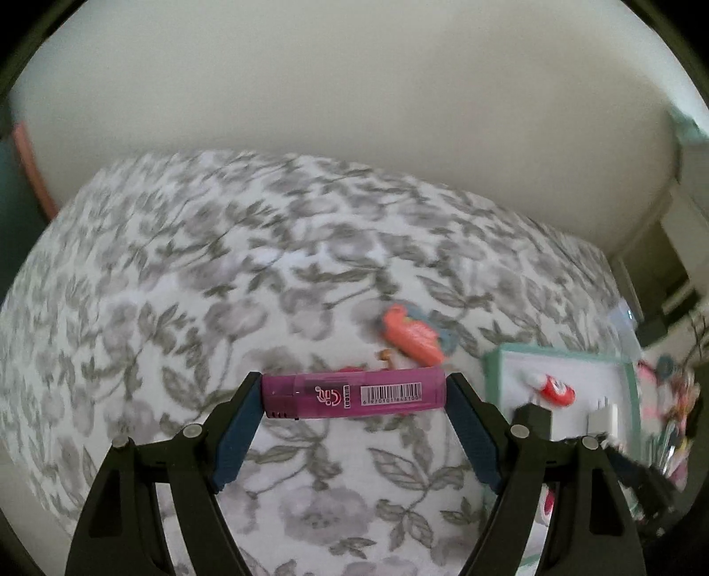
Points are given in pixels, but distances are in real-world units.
The estimated distance from point (120,312) to point (263,110) is 407 millimetres.
Out of point (120,312) and point (433,401), the one further from the camera is point (120,312).
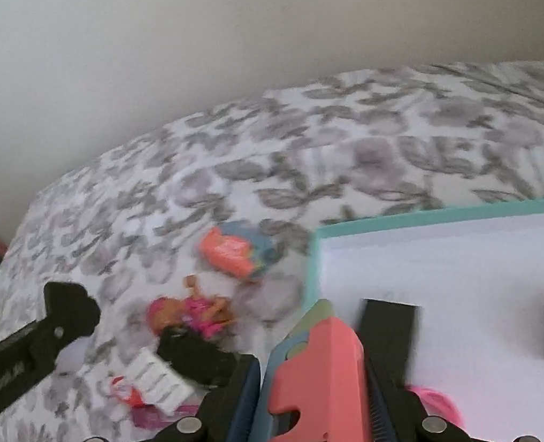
The estimated distance from point (539,179) to point (497,27) is 288 millimetres.
Out of point (319,338) and point (539,179), the one further from the camera is point (539,179).
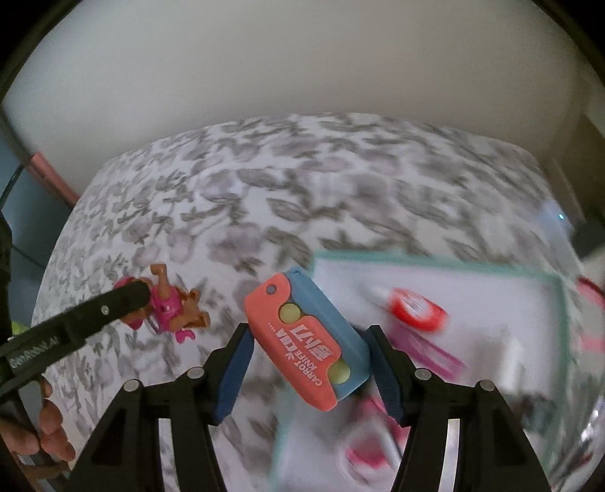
The estimated distance from point (348,319) to point (112,316) is 182 millimetres.
Out of point (461,229) and point (112,316), the one further from the camera is point (461,229).
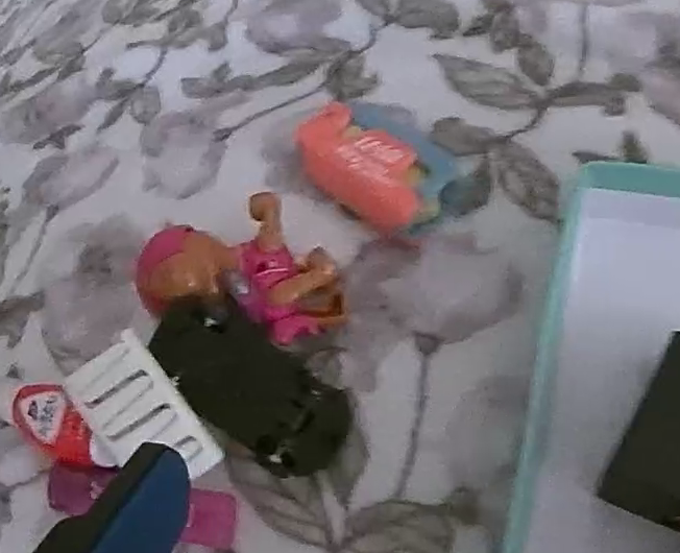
The estimated distance from point (474,23) to point (554,15) is 41 millimetres.
Out of point (128,405) and point (18,329), the one further from the camera is point (18,329).
